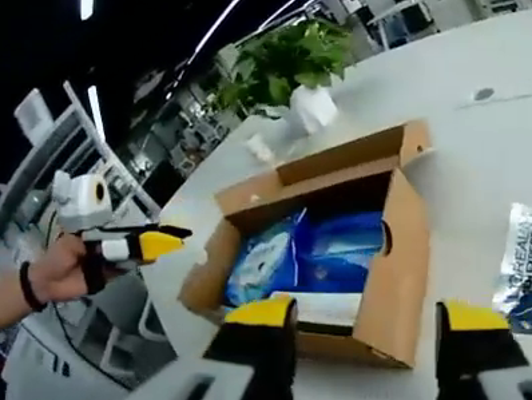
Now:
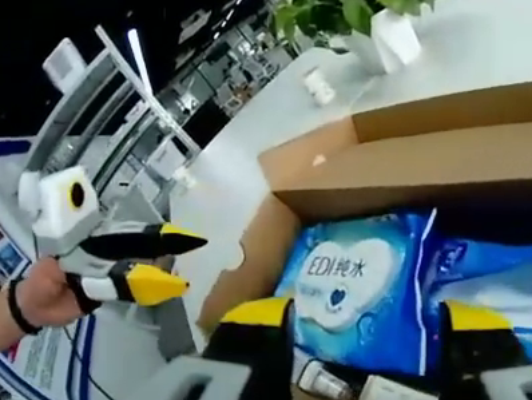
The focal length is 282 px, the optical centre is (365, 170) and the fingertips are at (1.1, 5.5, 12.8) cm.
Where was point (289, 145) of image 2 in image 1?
[235, 187]
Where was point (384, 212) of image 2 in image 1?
[284, 217]
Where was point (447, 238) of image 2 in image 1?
[315, 223]
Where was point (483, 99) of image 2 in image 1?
[349, 148]
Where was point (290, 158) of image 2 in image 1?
[236, 196]
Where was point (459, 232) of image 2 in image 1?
[321, 218]
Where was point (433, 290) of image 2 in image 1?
[309, 250]
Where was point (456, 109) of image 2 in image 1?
[336, 156]
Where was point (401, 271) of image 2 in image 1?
[290, 242]
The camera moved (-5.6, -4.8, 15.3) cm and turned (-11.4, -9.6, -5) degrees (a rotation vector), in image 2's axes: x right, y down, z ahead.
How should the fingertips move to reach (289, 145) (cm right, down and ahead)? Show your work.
In image 1: (235, 187)
Lens distortion: too large to triangulate
Estimated depth ≈ 29.4 cm
Right of the camera ≈ -8.2 cm
Down from the camera ≈ -2.7 cm
From the fingertips = (right, down, depth) - fingertips = (-8.2, -2.7, 29.4) - (1.1, 5.5, 12.8) = (-9.3, -8.2, 16.6) cm
Is that point where the fingertips would close? no
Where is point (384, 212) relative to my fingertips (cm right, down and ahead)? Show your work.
In image 1: (284, 217)
Lens distortion: small
Corrected for the turn = (284, 217) rotated by (11.4, 9.6, 5) degrees = (333, 155)
Disparity in y = 155 - 212 = -57 px
Pixels from centre = 155 - 170 = -15 px
Depth = (focal length × move down - pixels from centre × move ahead) / disparity = (282 × (-4.8) - (-15) × 15.3) / (-57) = (-1353.6 - (-229.5)) / (-57) = -1124.1 / (-57) = 19.7 cm
Right of the camera = (x - centre x) × depth / focal length = (384 - 365) × 19.7 / 282 = 1.3 cm
Down from the camera = (y - centre y) × depth / focal length = (212 - 170) × 19.7 / 282 = 2.9 cm
From the fingertips = (right, down, depth) - fingertips = (1.3, 2.9, 19.7) - (1.1, 5.5, 12.8) = (0.2, -2.6, 6.9) cm
Is that point where the fingertips would close? no
